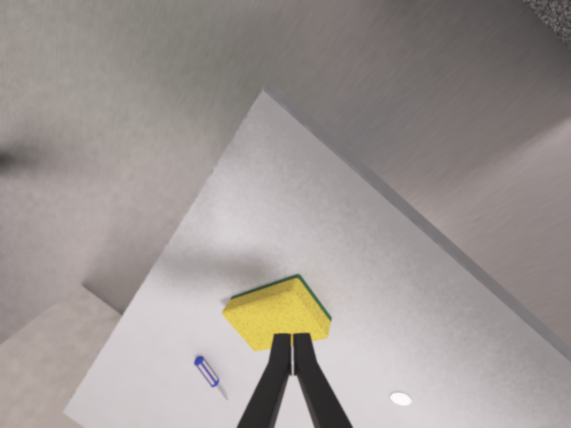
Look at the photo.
Operator: How far does the screwdriver at 208,373 lie from the point of view of this shot?
[A] 45.1 cm
[B] 75.7 cm
Robot: [A] 45.1 cm
Operator: distance camera point 416,32
[A] 128.2 cm
[B] 43.6 cm
[C] 74.8 cm
[D] 219.7 cm
Robot: [C] 74.8 cm
Operator: I'd like the distance from the camera to the sponge at 277,312.
[A] 20.9 cm
[B] 14.5 cm
[C] 30.1 cm
Robot: [C] 30.1 cm
